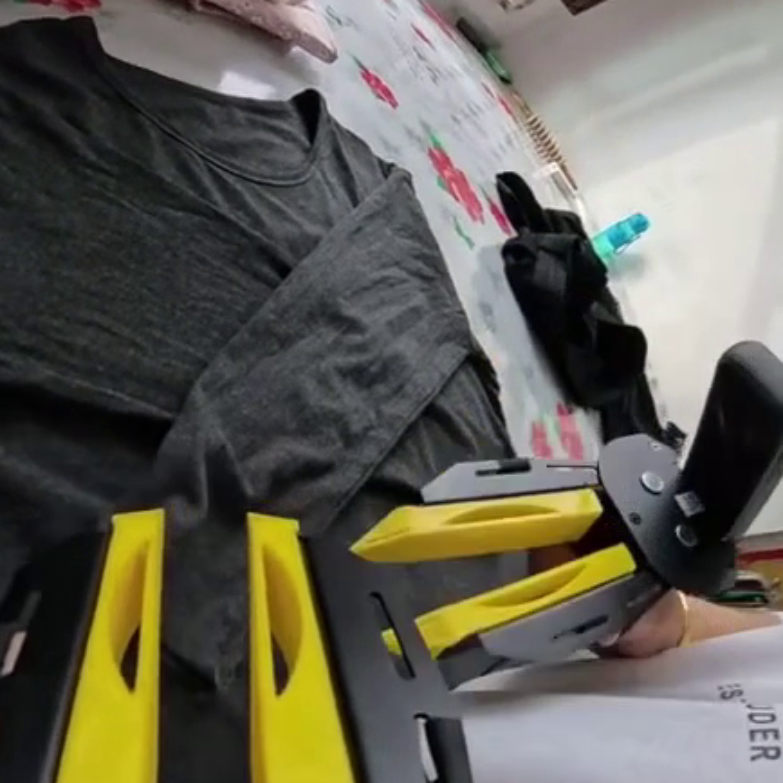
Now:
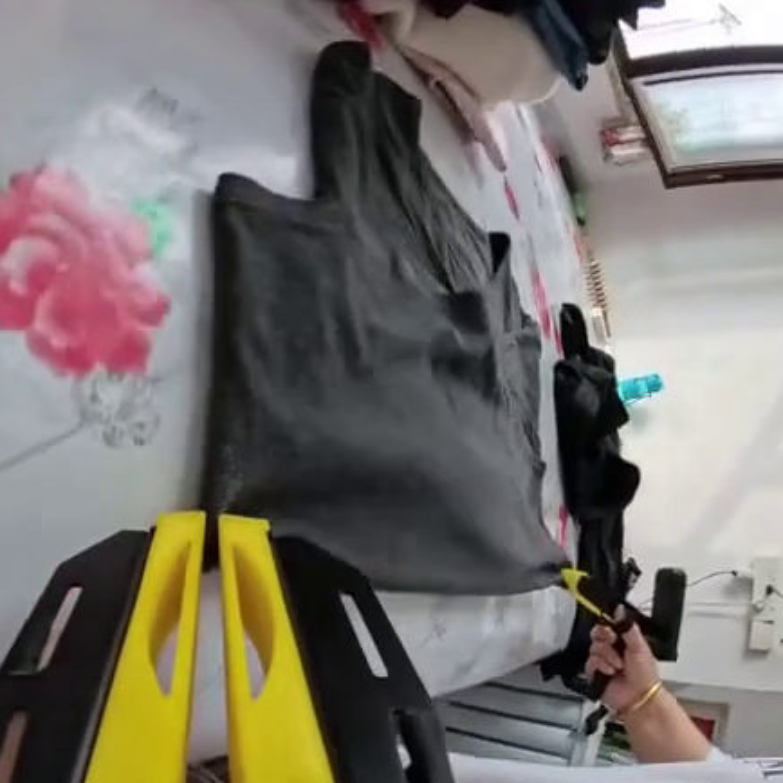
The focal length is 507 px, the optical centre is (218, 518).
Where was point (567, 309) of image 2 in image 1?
[503, 180]
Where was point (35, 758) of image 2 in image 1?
on the gripper
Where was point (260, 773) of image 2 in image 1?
moved
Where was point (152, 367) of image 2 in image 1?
out of view
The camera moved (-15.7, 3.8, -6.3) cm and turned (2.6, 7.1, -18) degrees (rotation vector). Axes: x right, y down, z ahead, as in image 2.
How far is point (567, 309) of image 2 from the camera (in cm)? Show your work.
In image 1: (503, 180)
Lens distortion: too large to triangulate
Depth by eye ≈ 90.0 cm
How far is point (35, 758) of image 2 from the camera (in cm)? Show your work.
In image 1: it moves with the camera, so can't triangulate
Depth by eye ≈ 6.6 cm
